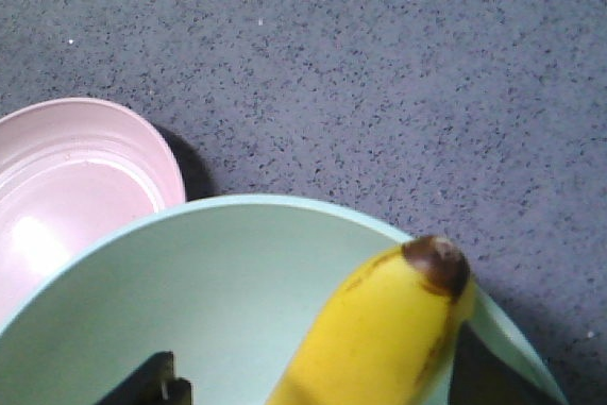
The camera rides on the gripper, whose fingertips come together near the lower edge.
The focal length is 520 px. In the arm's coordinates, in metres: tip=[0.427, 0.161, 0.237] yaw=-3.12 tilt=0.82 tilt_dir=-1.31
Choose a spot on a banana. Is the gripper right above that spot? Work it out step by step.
Banana: pixel (371, 356)
Where the gripper would land: (340, 400)
Offset right in the picture ≈ 0.010 m
Offset up in the picture ≈ 0.009 m
Picture right, in the arm's axes = (cos(yaw), sin(yaw)) = (cos(-3.12), sin(-3.12)) = (-1.000, -0.022)
Picture up, in the arm's axes = (-sin(yaw), cos(yaw)) = (0.022, -1.000)
Move = offset right × picture right + offset up × picture up = 0.010 × (-1.000, -0.022) + 0.009 × (0.022, -1.000) = (-0.010, -0.009) m
New position = tip + move = (0.427, 0.161) + (-0.010, -0.009) = (0.417, 0.152) m
Length of the move = √((-0.010)² + (-0.009)²) = 0.013 m
Lined up (within 0.02 m)? 0.013 < 0.02, so yes
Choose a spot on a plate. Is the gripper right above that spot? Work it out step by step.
Plate: pixel (65, 170)
Where the gripper would land: (340, 400)
Offset right in the picture ≈ -0.183 m
Offset up in the picture ≈ 0.157 m
Picture right, in the arm's axes = (cos(yaw), sin(yaw)) = (cos(-3.12), sin(-3.12)) = (-1.000, -0.022)
Picture up, in the arm's axes = (-sin(yaw), cos(yaw)) = (0.022, -1.000)
Move = offset right × picture right + offset up × picture up = -0.183 × (-1.000, -0.022) + 0.157 × (0.022, -1.000) = (0.186, -0.153) m
New position = tip + move = (0.427, 0.161) + (0.186, -0.153) = (0.613, 0.008) m
Length of the move = √(0.186² + (-0.153)²) = 0.241 m
Lined up (within 0.02 m)? 0.241 ≥ 0.02, so no
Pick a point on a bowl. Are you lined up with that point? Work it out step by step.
Bowl: pixel (220, 281)
Where the gripper would land: (340, 400)
Offset right in the picture ≈ -0.053 m
Offset up in the picture ≈ 0.052 m
Picture right, in the arm's axes = (cos(yaw), sin(yaw)) = (cos(-3.12), sin(-3.12)) = (-1.000, -0.022)
Picture up, in the arm's axes = (-sin(yaw), cos(yaw)) = (0.022, -1.000)
Move = offset right × picture right + offset up × picture up = -0.053 × (-1.000, -0.022) + 0.052 × (0.022, -1.000) = (0.054, -0.051) m
New position = tip + move = (0.427, 0.161) + (0.054, -0.051) = (0.481, 0.110) m
Length of the move = √(0.054² + (-0.051)²) = 0.074 m
Lined up (within 0.02 m)? 0.074 ≥ 0.02, so no
